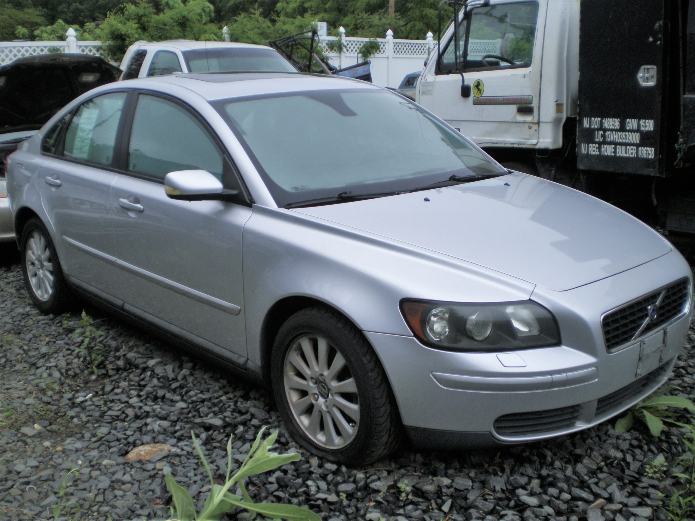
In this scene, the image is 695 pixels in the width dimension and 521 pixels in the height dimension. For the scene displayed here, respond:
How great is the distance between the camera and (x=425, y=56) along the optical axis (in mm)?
24203

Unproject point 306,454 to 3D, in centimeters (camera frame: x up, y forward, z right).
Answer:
(-82, 297, -17)

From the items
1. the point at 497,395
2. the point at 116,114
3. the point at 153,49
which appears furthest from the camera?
the point at 153,49

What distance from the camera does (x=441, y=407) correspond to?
8.20ft

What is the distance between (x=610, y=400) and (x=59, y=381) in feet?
9.17

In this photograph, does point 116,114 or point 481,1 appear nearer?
point 116,114

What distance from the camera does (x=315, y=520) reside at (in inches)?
94.0

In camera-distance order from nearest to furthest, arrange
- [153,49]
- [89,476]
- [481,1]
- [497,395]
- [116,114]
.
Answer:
1. [497,395]
2. [89,476]
3. [116,114]
4. [481,1]
5. [153,49]

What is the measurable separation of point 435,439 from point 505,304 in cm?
57

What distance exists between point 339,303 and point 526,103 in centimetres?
408

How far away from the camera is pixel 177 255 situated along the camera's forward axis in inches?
134

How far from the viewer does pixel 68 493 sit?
2.75 m

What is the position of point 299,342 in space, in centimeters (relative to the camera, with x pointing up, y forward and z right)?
(-34, 289, -20)

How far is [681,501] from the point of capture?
2.52 metres

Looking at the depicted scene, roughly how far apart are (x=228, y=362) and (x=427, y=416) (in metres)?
1.12

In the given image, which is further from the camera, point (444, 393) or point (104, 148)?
point (104, 148)

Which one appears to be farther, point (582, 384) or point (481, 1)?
point (481, 1)

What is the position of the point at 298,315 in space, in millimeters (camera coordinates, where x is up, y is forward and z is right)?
(-221, 2836, -198)

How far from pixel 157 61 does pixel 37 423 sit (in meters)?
6.83

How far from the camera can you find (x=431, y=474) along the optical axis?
280cm

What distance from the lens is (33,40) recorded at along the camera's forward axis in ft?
107

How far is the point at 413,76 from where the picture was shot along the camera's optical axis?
18.8 m

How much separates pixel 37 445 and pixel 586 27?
15.0 feet
